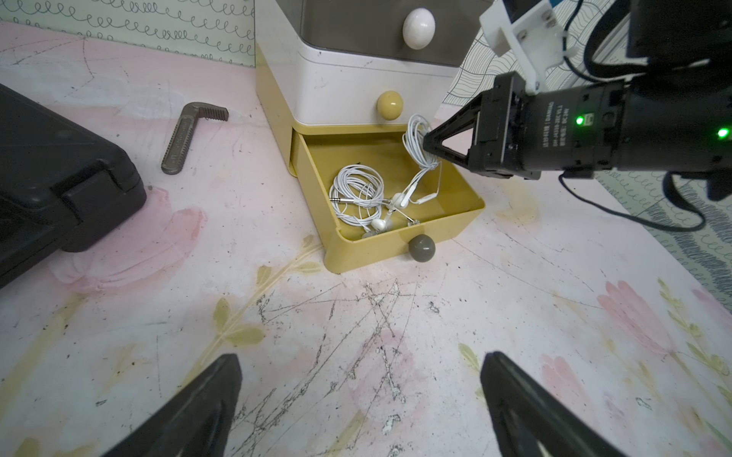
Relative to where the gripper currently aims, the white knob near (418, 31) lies 0.050m right and 0.127m up.
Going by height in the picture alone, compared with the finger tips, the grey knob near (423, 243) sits higher.
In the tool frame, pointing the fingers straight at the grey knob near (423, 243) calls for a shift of 0.066m right and 0.054m down.
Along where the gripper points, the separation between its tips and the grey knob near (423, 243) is 0.172m.
